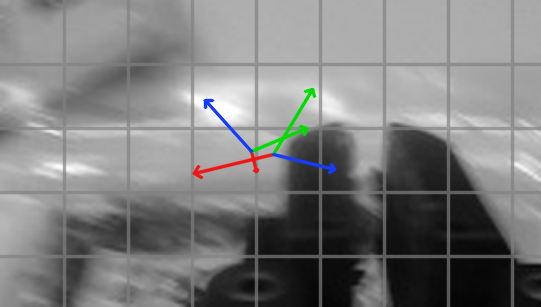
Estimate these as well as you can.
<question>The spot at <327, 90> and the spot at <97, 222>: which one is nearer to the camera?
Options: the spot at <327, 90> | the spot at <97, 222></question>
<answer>the spot at <97, 222></answer>
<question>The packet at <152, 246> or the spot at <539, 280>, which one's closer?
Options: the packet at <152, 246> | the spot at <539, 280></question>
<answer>the spot at <539, 280></answer>
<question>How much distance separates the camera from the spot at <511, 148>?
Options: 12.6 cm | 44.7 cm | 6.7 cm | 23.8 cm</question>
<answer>23.8 cm</answer>
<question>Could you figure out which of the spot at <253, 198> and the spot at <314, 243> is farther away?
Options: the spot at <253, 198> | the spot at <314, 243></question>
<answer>the spot at <253, 198></answer>
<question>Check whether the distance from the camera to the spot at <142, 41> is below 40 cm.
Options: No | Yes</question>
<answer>Yes</answer>
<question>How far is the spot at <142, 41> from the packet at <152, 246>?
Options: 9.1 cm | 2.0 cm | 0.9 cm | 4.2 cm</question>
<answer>9.1 cm</answer>
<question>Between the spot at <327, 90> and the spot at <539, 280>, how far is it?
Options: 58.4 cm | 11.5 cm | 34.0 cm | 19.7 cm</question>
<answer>19.7 cm</answer>
